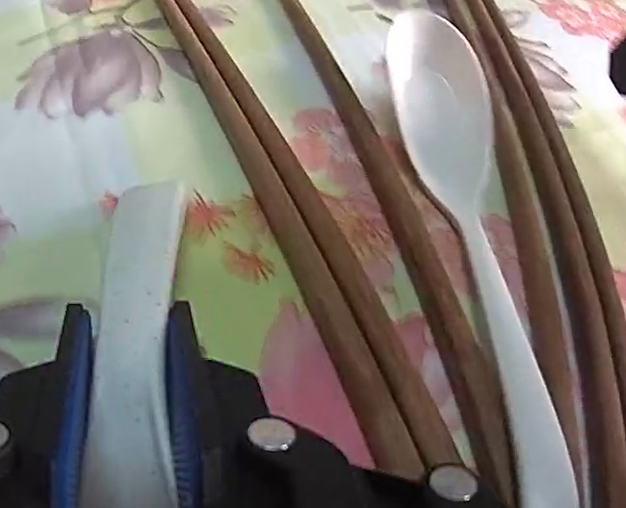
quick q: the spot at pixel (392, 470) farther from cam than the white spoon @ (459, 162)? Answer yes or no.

no

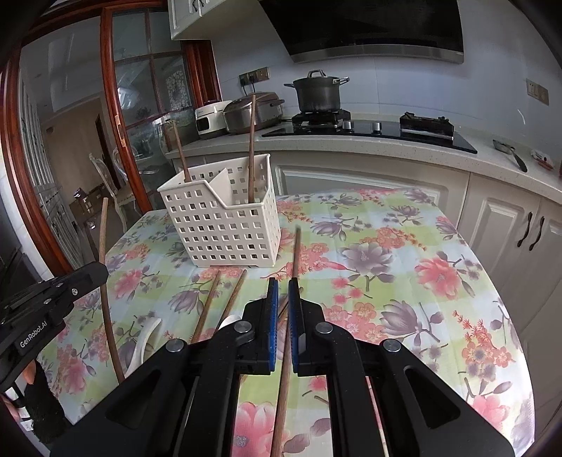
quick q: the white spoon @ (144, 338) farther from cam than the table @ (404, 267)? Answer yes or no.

no

